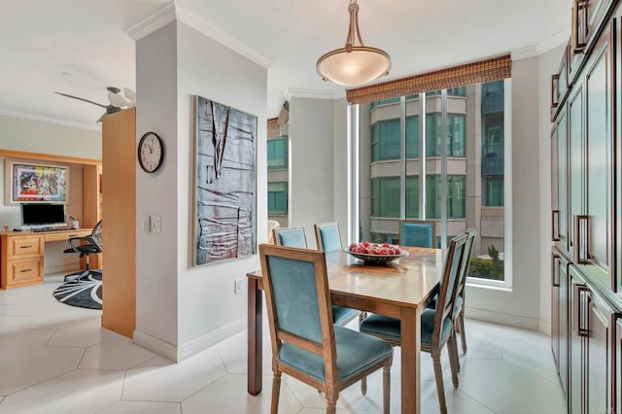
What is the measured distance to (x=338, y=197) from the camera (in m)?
4.11

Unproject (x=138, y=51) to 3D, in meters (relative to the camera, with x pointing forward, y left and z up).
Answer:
(2.61, 1.44, 1.29)

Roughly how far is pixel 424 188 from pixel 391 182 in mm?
448

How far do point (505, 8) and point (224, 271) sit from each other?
305 centimetres

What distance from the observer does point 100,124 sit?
5516mm

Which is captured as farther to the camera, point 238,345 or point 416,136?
point 416,136

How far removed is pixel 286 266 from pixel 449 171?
2787 mm

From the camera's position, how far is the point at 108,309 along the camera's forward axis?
297 cm

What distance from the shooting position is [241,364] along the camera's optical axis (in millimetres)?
2322

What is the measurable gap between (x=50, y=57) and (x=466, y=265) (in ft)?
13.6

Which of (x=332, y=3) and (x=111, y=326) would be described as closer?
(x=332, y=3)

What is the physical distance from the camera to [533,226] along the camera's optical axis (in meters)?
2.95

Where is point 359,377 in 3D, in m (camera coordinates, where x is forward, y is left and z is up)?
(1.47, -0.23, -0.80)

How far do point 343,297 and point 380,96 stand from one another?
2.90 meters

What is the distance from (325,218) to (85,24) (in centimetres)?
302

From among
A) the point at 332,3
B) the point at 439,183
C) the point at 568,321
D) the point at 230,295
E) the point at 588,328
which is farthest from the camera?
the point at 439,183

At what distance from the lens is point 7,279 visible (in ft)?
14.3

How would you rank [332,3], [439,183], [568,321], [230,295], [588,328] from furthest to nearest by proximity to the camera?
[439,183], [230,295], [332,3], [568,321], [588,328]

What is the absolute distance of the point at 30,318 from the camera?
128 inches

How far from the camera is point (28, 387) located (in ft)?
6.63

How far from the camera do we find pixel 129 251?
277 cm

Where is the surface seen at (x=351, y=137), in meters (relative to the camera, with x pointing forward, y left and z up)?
(4.14, -0.53, 0.92)
